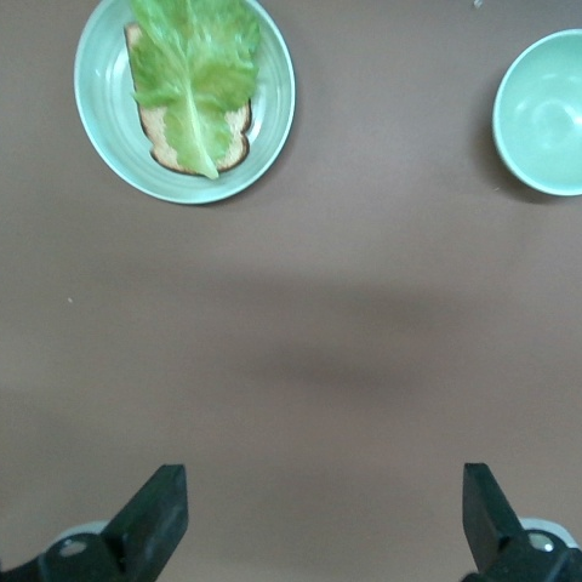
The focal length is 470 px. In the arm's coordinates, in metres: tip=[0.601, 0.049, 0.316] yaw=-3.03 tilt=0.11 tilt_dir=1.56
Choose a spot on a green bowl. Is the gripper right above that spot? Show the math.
Green bowl: pixel (574, 103)
Going straight down, the gripper lands at: (349, 294)
Offset right in the image ≈ 0.209 m
Offset up in the image ≈ 0.178 m
Image right, in the arm's axes = (cos(yaw), sin(yaw)) = (cos(-3.03), sin(-3.03)) = (-0.994, -0.111)
Image up, in the arm's axes = (-sin(yaw), cos(yaw)) = (0.111, -0.994)
Move = offset right * image right + offset up * image up = 0.209 * (-0.994, -0.111) + 0.178 * (0.111, -0.994) = (-0.188, -0.200) m
New position = tip + move = (0.601, 0.049) + (-0.188, -0.200) = (0.413, -0.151) m
Length of the move = sqrt((-0.188)^2 + (-0.200)^2) = 0.274 m
Lined up (within 0.02 m)? 0.274 >= 0.02, so no
